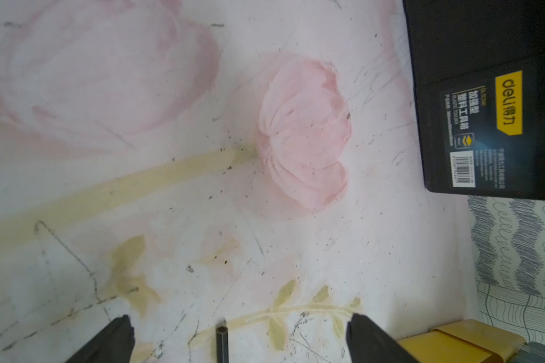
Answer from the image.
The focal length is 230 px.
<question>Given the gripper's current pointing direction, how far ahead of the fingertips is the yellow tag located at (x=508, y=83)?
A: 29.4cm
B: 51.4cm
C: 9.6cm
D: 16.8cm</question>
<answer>D</answer>
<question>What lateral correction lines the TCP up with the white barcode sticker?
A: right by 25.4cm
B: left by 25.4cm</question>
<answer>A</answer>
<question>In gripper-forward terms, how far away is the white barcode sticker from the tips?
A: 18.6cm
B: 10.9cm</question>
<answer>A</answer>
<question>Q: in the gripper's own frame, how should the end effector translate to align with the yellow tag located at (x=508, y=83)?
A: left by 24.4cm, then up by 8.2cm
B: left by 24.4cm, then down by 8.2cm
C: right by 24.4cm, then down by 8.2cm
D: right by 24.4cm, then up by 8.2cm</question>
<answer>D</answer>
